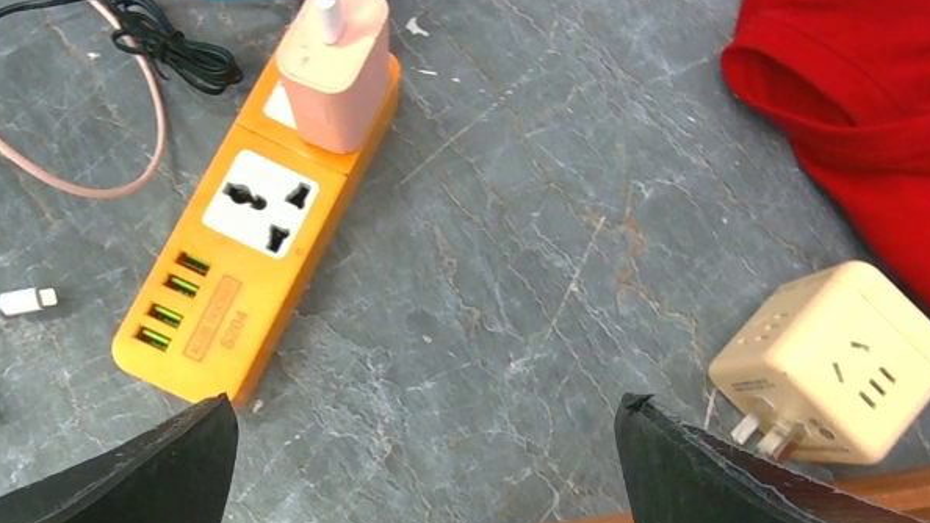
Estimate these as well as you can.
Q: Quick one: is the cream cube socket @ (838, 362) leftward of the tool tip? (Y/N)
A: N
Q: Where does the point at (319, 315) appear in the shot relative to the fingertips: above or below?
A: Above
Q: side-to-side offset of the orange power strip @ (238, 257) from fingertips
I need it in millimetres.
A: Left by 71 mm
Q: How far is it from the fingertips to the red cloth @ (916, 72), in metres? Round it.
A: 0.27 m
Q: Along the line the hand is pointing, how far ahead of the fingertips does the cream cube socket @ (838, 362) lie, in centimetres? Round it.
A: 6 cm
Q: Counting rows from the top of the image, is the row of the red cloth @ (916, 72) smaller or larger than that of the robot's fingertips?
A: Smaller
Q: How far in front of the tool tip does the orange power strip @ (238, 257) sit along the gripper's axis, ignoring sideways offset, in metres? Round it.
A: 0.10 m
